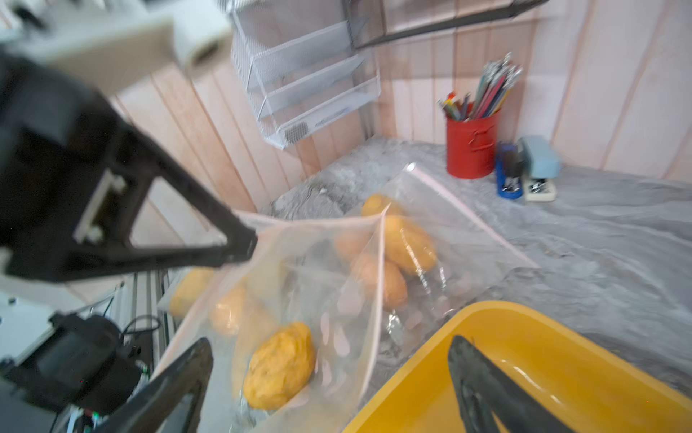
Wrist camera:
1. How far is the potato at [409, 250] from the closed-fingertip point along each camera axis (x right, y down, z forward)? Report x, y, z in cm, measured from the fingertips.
(10.5, -0.4, 23.5)
